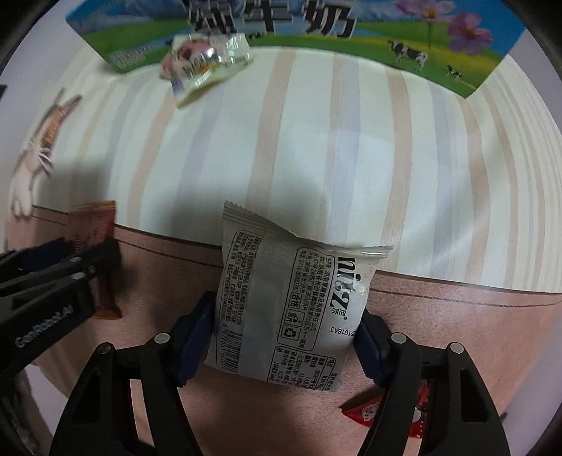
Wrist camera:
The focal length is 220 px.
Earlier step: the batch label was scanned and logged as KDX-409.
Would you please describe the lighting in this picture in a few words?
Dim, with darkened corners
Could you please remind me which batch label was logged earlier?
The batch label logged earlier was KDX-409.
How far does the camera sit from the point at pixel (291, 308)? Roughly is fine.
3 in.
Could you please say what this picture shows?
A black gripper is positioned around a pale printed packet on a striped fabric surface, with other small wrapped items and a colourful carton nearby.
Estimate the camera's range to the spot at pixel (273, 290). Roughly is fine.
3 in.
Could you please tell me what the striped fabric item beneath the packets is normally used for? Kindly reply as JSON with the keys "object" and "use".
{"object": "striped fabric bag or cloth", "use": "holding or covering things"}
